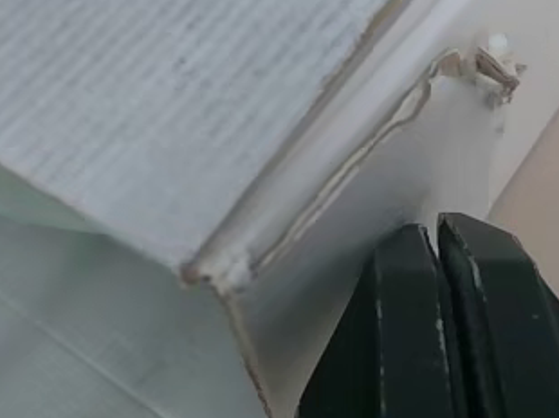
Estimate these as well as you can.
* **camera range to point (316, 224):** 3.0 in
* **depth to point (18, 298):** 6.8 in
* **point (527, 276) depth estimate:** 2.9 in
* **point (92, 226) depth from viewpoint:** 3.0 in
